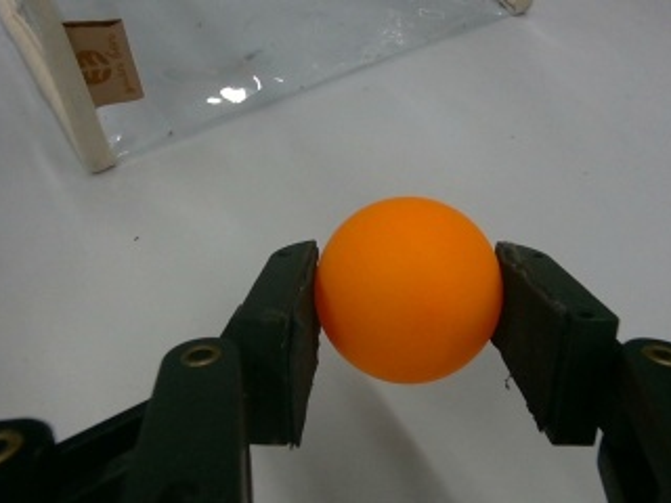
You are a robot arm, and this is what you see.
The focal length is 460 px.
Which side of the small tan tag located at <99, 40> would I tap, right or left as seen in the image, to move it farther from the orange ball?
right
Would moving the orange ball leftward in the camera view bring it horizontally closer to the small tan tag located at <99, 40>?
yes
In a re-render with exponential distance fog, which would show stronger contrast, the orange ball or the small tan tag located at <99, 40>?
the orange ball
